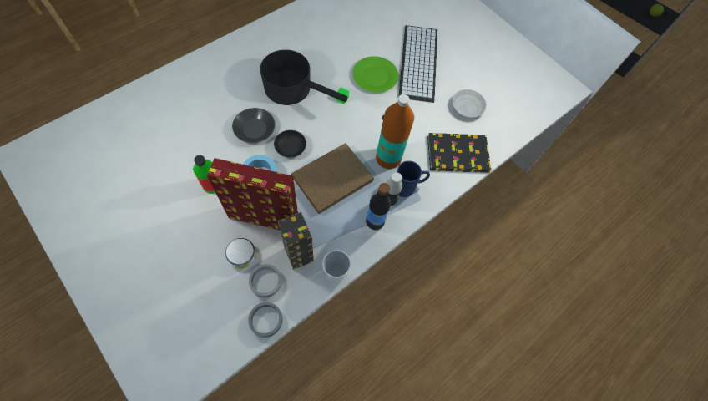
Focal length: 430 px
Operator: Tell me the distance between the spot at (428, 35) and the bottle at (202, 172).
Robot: Best guess: 102 centimeters.
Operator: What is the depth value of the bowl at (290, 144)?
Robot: 145 centimeters, roughly.
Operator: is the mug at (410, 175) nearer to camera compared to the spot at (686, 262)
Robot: yes
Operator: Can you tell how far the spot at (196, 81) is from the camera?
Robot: Roughly 155 centimeters from the viewpoint.
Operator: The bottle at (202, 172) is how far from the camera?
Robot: It's about 125 centimeters away.
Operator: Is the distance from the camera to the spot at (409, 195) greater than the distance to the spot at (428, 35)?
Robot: no
